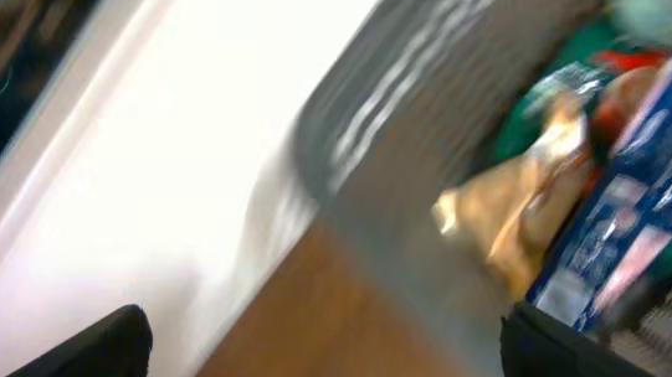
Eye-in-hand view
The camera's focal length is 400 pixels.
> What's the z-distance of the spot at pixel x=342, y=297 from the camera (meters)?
Roughly 0.585 meters from the viewpoint.
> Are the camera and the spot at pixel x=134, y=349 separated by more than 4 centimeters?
Yep
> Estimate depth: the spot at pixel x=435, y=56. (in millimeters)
Estimated at 374 millimeters.
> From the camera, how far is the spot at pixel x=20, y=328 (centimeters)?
I'd say 45.1 centimeters.
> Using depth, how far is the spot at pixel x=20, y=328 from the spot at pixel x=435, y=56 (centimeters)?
Somewhere around 53.3 centimeters.
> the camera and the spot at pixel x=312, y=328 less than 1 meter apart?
Yep
